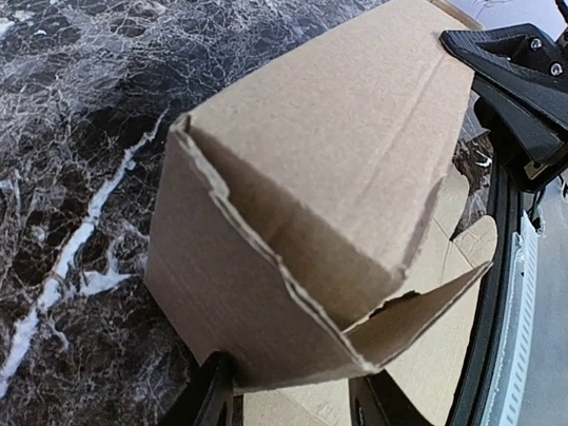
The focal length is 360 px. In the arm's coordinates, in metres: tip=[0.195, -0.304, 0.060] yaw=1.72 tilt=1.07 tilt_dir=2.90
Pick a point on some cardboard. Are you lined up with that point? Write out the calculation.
Cardboard: pixel (302, 177)
Going straight down, the gripper lands at: (218, 365)
Gap right in the picture ≈ -0.025 m, ignoring height (the point only appears right of the landing spot because of the viewpoint)
Gap up in the picture ≈ 0.034 m
Picture right, in the arm's axes = (cos(yaw), sin(yaw)) = (cos(1.72), sin(1.72)) = (-0.149, 0.989)
Picture up, in the arm's axes = (-sin(yaw), cos(yaw)) = (-0.989, -0.149)
Move = gap right × picture right + gap up × picture up = -0.025 × (-0.149, 0.989) + 0.034 × (-0.989, -0.149) = (-0.030, -0.030) m
New position = tip + move = (0.195, -0.304) + (-0.030, -0.030) = (0.165, -0.334) m
Length of the move = √((-0.030)² + (-0.030)²) = 0.042 m
Lined up (within 0.02 m)? 0.042 ≥ 0.02, so no
